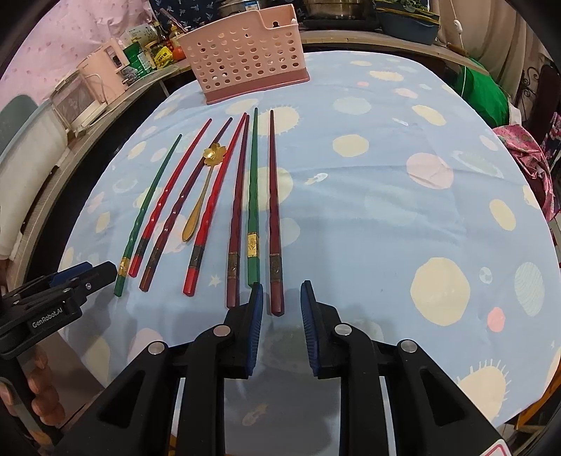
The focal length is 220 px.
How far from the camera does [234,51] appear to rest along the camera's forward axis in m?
0.236

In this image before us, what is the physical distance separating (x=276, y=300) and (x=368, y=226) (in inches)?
3.17

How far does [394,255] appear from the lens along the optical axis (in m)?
0.130

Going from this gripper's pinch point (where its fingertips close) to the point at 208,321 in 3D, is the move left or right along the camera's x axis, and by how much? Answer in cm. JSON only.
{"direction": "left", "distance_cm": 5.2}

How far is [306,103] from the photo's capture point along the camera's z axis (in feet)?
0.797

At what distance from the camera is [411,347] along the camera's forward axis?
6.2 cm

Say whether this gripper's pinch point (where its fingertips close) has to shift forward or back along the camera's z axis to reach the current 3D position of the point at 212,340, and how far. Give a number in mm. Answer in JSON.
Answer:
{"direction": "back", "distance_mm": 60}

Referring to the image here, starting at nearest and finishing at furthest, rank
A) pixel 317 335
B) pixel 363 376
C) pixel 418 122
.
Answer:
1. pixel 363 376
2. pixel 317 335
3. pixel 418 122

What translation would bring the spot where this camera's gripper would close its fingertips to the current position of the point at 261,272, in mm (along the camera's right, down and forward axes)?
(-15, -12, 16)

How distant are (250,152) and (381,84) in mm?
239

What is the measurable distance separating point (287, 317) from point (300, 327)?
10mm

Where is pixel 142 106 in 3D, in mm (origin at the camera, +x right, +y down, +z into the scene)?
(-469, -433, 520)

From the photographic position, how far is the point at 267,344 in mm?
120

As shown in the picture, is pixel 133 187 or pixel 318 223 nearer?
pixel 318 223

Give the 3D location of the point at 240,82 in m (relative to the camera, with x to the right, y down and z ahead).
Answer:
(-0.069, -0.250, 0.287)

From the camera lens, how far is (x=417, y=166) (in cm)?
16.0

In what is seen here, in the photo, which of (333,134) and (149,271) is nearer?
(149,271)

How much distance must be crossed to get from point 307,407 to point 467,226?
171 millimetres

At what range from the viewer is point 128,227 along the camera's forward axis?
203 mm

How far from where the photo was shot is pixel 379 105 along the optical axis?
0.216 m

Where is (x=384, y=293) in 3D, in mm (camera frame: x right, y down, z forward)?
(63, 36, 120)

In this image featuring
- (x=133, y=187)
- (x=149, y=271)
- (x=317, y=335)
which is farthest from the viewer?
(x=133, y=187)

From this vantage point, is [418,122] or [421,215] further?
[418,122]

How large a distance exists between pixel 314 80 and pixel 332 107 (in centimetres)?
11.0

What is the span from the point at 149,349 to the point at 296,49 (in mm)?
381

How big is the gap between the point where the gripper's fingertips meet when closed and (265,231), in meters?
0.053

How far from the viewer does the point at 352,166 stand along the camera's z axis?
17.4cm
